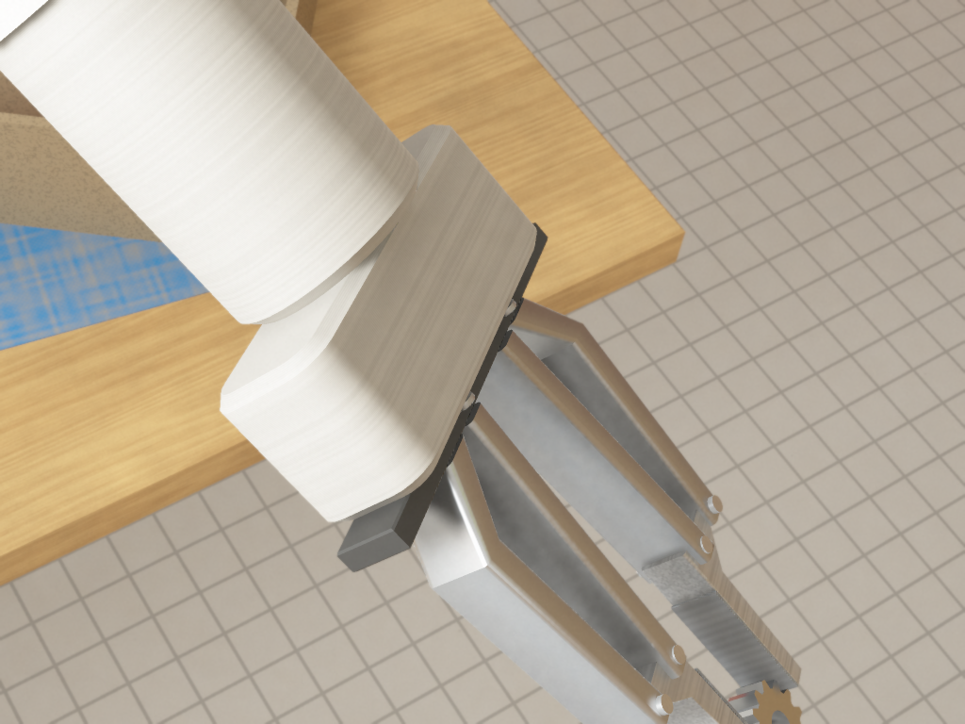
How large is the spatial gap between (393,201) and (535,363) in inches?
2.49

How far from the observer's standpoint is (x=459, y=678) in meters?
1.660

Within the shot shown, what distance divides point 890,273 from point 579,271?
49.69 inches

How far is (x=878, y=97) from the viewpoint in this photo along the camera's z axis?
2177 millimetres

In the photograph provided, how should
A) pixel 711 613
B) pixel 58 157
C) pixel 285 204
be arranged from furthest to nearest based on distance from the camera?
pixel 58 157, pixel 711 613, pixel 285 204

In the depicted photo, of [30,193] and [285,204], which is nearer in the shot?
[285,204]

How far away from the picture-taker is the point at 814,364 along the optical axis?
6.308 ft

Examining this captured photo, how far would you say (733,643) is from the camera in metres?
0.419

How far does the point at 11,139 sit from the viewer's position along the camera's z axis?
75.9cm

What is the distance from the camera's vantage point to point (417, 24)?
3.008ft

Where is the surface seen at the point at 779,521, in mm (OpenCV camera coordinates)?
(323, 173, 1799)

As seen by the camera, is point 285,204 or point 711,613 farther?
point 711,613

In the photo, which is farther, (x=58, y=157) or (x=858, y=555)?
(x=858, y=555)

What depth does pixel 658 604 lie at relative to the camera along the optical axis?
172.8 centimetres

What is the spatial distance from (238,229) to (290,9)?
501mm

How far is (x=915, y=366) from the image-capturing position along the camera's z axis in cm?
193.6

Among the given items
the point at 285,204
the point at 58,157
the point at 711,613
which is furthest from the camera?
the point at 58,157

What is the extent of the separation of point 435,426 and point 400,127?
55.5 centimetres

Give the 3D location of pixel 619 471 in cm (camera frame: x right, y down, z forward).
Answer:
(3.3, 2.6, 39.4)

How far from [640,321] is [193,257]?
1.611 meters

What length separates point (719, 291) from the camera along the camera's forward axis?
196.9 cm

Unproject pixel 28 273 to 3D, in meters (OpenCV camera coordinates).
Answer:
(-0.218, -0.042, 0.796)

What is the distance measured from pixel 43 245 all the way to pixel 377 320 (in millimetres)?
512
